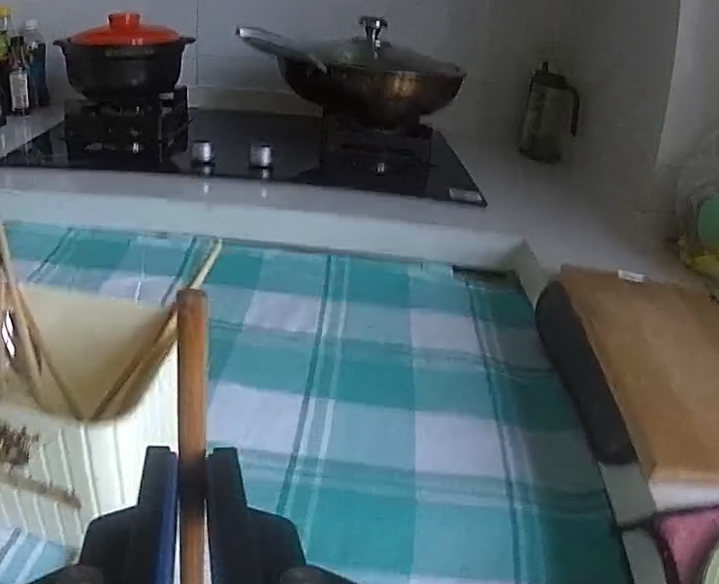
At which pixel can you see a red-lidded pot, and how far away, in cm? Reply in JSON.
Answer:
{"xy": [126, 52], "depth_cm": 86.1}

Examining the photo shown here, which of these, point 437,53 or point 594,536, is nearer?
point 594,536

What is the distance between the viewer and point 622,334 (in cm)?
54.1

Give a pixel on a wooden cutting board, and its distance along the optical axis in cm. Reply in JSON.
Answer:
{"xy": [674, 382], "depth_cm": 48.0}

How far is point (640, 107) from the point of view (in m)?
0.851

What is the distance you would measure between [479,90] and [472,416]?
0.896m

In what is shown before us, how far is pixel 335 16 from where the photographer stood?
3.773 feet

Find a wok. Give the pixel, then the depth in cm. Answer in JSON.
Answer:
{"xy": [369, 77], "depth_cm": 84.1}

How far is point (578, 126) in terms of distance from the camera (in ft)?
3.547

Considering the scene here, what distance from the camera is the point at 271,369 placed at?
55.0 centimetres

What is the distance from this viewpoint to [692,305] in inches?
24.65

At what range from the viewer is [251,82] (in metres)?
1.209

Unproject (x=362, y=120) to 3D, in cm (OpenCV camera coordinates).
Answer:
(1.3, -26.2, 90.2)

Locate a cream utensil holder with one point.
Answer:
(53, 411)

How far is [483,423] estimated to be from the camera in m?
0.524

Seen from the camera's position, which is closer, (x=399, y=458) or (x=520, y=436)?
(x=399, y=458)

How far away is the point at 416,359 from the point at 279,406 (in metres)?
0.160

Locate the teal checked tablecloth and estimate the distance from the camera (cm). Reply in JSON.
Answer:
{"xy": [393, 411], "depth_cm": 52.2}

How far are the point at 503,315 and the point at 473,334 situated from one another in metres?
0.066

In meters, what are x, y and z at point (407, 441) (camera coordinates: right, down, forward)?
(0.043, 0.124, 0.491)

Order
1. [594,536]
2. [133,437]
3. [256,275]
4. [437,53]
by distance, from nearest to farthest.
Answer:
1. [133,437]
2. [594,536]
3. [256,275]
4. [437,53]

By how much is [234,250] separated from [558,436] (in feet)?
1.473
